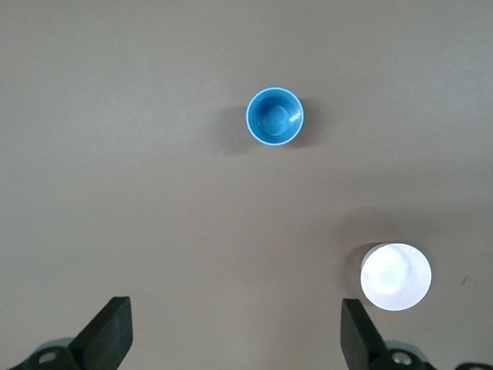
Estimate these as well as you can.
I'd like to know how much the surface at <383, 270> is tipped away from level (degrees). ~1°
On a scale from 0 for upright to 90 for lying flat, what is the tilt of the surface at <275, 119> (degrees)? ~79°
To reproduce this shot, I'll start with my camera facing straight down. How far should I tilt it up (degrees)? ~8°
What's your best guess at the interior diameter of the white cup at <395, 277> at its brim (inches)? ~5 inches
